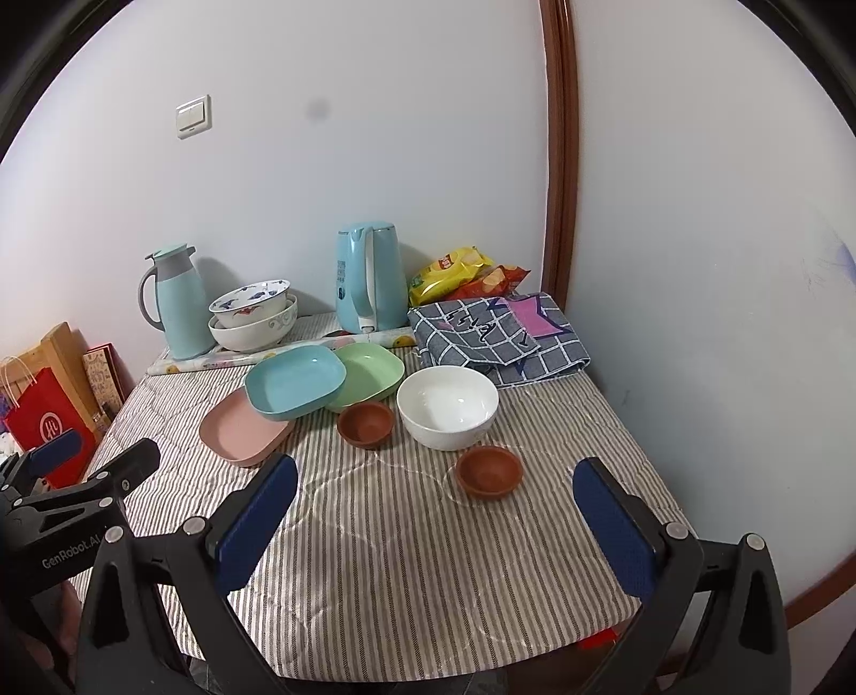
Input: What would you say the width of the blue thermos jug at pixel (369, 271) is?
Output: 12.7 cm
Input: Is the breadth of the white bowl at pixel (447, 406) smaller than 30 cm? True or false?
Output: true
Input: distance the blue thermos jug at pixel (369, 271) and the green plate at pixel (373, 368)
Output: 16.4 cm
